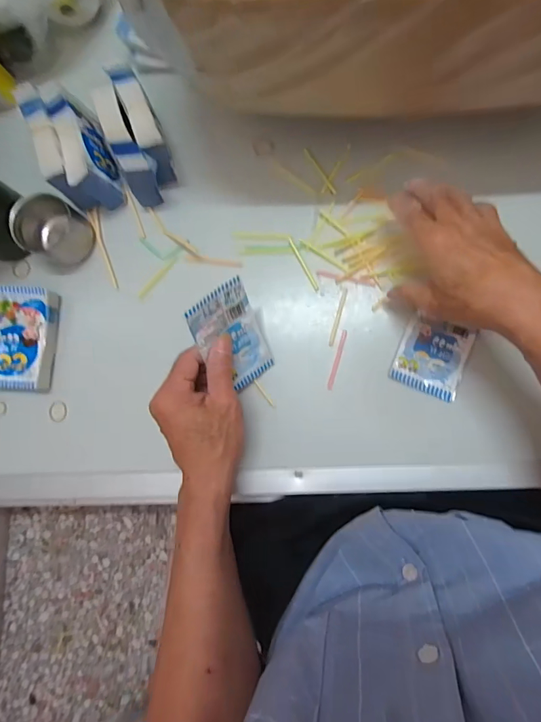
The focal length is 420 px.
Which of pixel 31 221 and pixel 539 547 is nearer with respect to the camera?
pixel 539 547

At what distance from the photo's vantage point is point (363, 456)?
43.3 cm

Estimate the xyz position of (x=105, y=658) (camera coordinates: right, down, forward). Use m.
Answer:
(-0.409, 0.745, 1.120)

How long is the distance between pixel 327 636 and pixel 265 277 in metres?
0.326

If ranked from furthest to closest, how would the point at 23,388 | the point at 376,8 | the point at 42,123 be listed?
the point at 23,388 → the point at 42,123 → the point at 376,8

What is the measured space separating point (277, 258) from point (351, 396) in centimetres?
16.7

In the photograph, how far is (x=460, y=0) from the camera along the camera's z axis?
245 mm

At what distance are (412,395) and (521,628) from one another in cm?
23.8

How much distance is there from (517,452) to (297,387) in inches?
9.13

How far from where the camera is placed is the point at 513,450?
0.415 meters

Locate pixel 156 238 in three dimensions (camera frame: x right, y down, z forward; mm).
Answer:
(-123, -135, 473)

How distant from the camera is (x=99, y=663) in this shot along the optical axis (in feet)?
3.678

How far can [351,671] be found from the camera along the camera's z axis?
0.798 ft

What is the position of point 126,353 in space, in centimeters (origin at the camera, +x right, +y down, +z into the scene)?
(-16.1, -0.9, 49.3)

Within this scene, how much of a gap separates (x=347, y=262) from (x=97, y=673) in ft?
4.040

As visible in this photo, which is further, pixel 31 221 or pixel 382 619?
pixel 31 221

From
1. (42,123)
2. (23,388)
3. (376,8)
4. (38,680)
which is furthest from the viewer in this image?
(38,680)

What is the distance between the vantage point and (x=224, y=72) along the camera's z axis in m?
0.321

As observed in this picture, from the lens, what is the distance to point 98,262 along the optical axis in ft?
1.569

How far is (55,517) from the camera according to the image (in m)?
1.169

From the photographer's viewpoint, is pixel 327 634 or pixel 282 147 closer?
pixel 327 634

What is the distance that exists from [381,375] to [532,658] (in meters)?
0.267

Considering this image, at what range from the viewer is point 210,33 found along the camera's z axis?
0.925 feet
